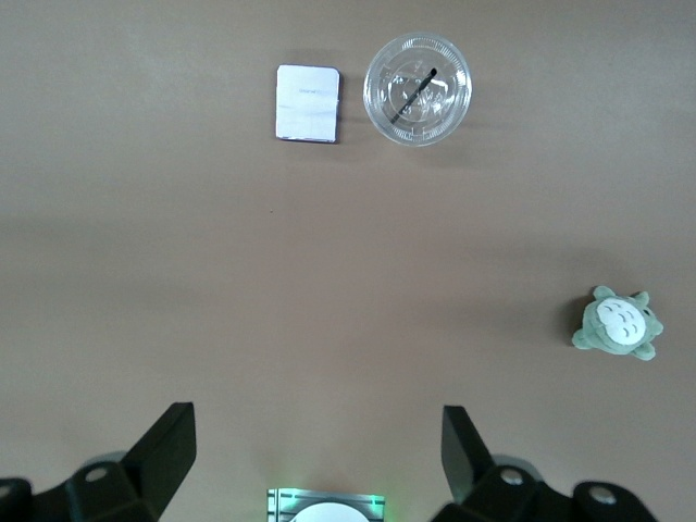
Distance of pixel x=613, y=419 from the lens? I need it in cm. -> Approximately 63.9 cm.
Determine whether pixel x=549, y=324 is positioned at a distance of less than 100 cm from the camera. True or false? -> True.
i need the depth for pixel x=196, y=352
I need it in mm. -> Approximately 628 mm.
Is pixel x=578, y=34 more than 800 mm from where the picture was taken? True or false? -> False.
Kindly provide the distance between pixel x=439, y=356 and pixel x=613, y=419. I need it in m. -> Approximately 0.292 m.
